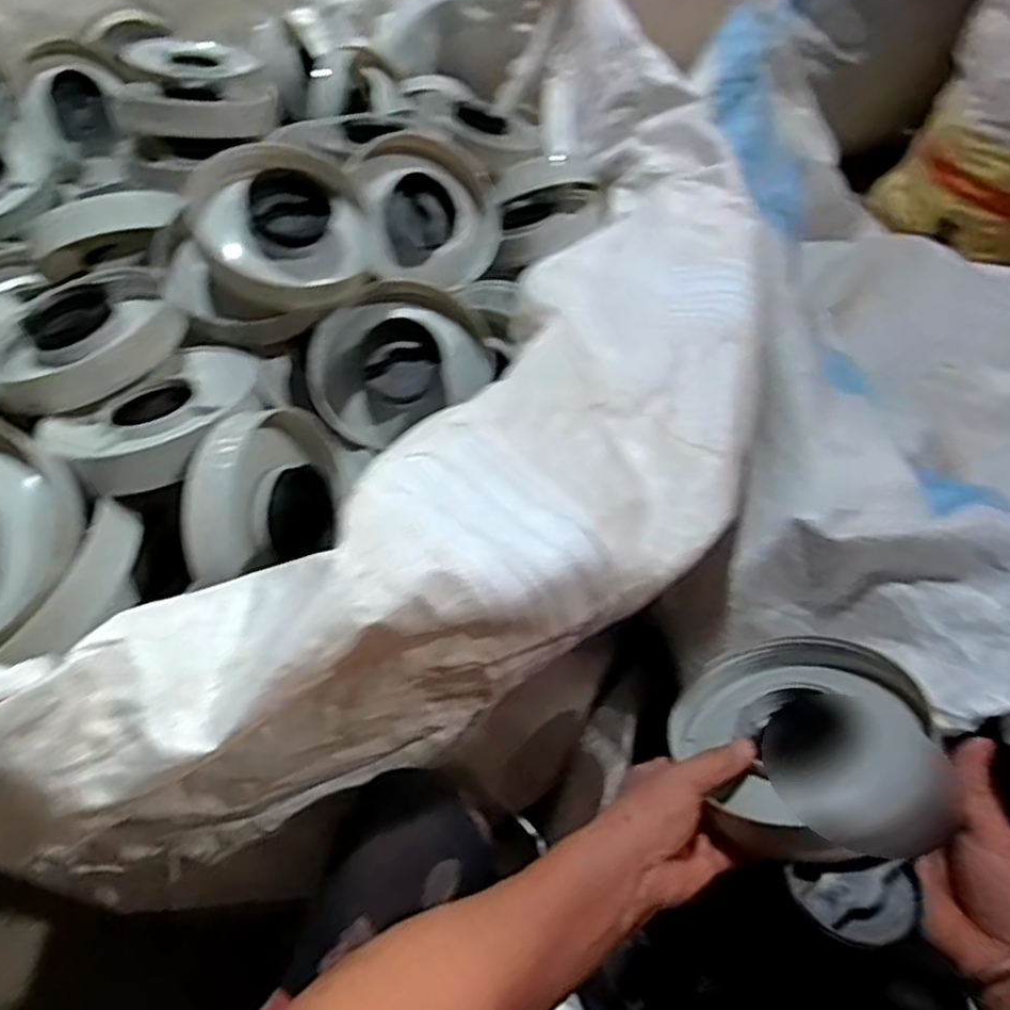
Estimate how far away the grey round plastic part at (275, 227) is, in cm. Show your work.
Endpoints: (184, 224), (366, 224)
Physical size ≈ 15.6 cm
Size in the image = 366 − 184 = 182 px
Focal length ≈ 780 px
Depth = focal length × physical size / size in the image = 780 × 15.6 / 182 = 66.9 cm
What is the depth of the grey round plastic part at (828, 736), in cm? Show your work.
Endpoints: (669, 753), (948, 755)
Physical size ≈ 18.4 cm
Size in the image = √((948 − 669)² + (755 − 753)²) = 279 px
Depth = focal length × physical size / size in the image = 780 × 18.4 / 279 = 51.4 cm
